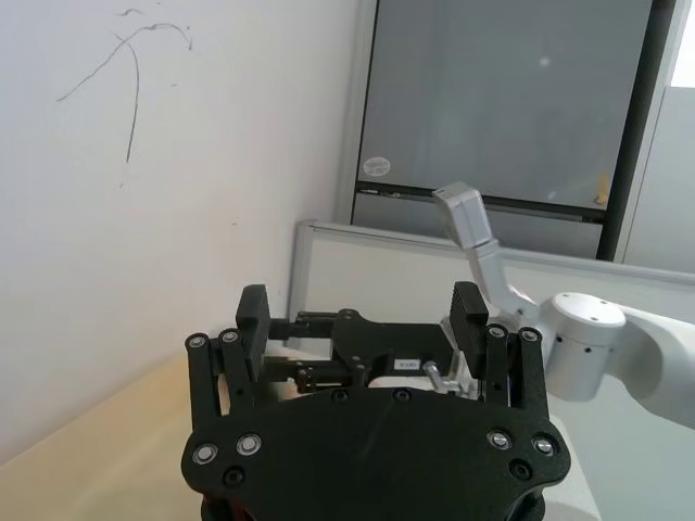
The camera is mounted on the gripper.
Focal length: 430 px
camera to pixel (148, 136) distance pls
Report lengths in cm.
45.6
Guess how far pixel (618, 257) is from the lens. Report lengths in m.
1.109
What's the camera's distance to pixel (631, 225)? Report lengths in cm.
110.0
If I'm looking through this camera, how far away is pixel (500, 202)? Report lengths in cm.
116.4
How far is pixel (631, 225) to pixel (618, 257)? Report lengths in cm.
9.0
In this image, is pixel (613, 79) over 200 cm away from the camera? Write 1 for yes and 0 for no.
0
